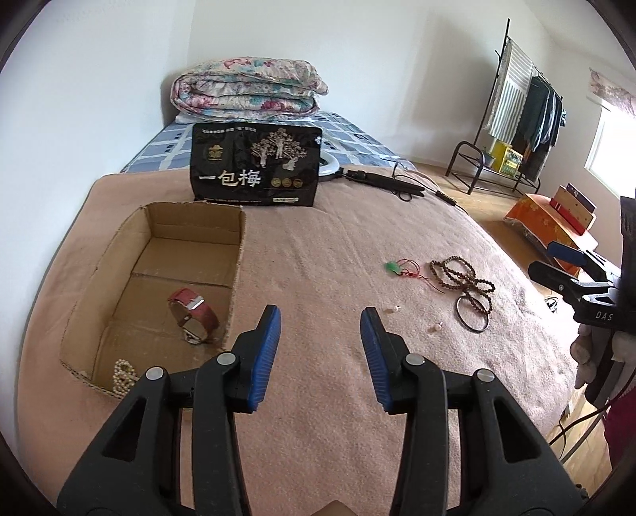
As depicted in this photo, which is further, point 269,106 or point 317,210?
point 269,106

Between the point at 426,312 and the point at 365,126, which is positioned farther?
the point at 365,126

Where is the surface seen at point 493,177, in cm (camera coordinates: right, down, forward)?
(196.5, -81.9, 216.8)

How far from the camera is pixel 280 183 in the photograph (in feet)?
1.410

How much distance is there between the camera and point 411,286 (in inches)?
13.79

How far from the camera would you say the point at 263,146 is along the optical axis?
1.303 ft

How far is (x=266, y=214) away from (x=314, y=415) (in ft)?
1.092

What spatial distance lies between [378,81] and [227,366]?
1.945 metres

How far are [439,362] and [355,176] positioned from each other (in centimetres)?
46.9

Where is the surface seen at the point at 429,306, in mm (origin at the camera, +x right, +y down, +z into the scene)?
(161, 82, 326)

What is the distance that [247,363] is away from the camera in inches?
3.15

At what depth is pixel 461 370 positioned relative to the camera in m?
0.248

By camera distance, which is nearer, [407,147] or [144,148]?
[144,148]

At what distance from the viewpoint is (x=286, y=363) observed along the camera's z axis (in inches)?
9.24

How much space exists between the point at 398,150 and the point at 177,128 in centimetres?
172.4

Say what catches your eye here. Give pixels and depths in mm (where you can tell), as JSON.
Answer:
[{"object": "red-strapped watch", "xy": [193, 315], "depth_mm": 197}, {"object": "open cardboard box", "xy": [234, 254]}, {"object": "folded floral quilt", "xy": [246, 87], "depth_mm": 909}, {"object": "black snack bag", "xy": [254, 166], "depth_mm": 411}, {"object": "clothes rack", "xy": [516, 111]}]

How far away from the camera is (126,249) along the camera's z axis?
10.00 inches

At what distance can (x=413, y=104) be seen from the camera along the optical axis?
1639 millimetres
